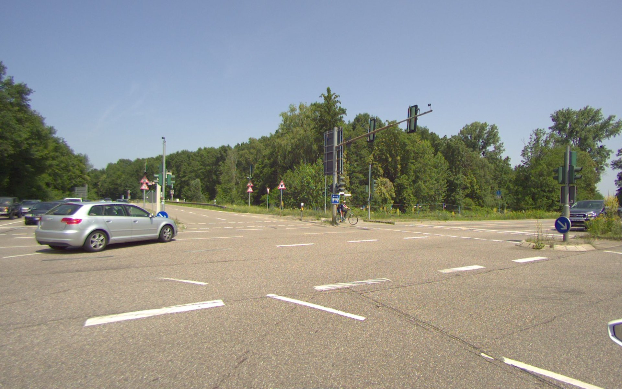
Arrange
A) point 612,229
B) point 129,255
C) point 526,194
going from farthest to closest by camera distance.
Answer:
point 526,194
point 612,229
point 129,255

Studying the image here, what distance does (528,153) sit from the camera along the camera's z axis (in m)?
62.3

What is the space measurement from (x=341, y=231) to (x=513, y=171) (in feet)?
200

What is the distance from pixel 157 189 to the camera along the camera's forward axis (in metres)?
22.8

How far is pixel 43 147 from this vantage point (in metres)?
52.2

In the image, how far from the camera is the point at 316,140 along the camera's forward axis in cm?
6077

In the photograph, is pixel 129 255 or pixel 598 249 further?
pixel 598 249

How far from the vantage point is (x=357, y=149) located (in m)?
69.5

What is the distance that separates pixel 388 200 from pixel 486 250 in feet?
168

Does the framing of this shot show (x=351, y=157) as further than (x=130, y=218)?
Yes

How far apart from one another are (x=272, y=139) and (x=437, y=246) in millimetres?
61271

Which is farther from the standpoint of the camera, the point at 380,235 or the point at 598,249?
the point at 380,235

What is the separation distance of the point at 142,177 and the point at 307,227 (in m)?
26.8

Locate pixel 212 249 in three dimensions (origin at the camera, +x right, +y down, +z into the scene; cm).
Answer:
(-298, 149, 944)

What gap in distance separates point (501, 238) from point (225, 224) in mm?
14678

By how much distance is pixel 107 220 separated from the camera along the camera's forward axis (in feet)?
31.1

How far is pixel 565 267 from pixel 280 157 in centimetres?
6031

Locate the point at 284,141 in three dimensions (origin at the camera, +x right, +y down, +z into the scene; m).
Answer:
(-5.62, -10.53, 62.82)

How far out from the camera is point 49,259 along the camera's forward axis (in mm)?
7541

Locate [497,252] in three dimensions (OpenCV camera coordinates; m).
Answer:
(5.32, 1.54, 9.23)

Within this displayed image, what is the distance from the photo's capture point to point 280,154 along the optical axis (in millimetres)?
65508

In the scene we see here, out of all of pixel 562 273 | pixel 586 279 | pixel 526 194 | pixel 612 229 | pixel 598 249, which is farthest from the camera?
pixel 526 194

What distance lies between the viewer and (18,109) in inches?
1649
